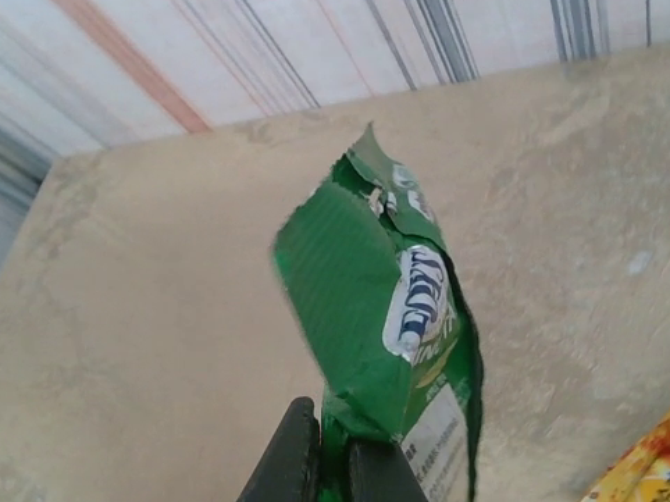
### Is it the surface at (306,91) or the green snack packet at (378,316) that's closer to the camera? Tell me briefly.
Closer: the green snack packet at (378,316)

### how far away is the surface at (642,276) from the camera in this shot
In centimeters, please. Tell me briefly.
29.0 centimetres, roughly.

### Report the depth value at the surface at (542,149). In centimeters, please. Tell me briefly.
35.3 centimetres, roughly.

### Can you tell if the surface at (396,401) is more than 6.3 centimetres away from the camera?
yes

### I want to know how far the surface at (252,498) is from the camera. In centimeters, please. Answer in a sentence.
The depth is 6.2 centimetres.

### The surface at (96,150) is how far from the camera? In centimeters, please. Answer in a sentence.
It's roughly 62.6 centimetres from the lens.

